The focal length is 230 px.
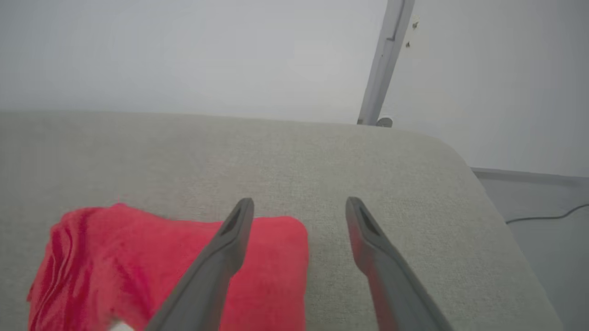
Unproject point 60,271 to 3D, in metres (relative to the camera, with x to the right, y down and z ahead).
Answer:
(-0.175, 0.080, 0.158)

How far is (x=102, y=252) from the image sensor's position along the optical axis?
172 mm

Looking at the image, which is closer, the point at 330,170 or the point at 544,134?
the point at 330,170

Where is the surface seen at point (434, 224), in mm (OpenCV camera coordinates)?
(158, 69, 254)

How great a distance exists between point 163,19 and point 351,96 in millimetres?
440

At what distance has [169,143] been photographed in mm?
330

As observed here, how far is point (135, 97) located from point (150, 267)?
0.543m

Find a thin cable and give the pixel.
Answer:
(547, 218)

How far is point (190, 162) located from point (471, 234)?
350 mm

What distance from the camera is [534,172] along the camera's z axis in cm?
75.0

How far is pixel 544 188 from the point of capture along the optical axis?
2.287 ft

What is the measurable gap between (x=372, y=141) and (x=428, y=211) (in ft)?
0.452

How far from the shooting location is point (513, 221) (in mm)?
624

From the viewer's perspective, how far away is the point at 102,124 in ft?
1.206

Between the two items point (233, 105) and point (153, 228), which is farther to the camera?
point (233, 105)

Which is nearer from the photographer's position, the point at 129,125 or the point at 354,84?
the point at 129,125

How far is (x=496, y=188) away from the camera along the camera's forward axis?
699mm

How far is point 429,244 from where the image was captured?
0.773 ft
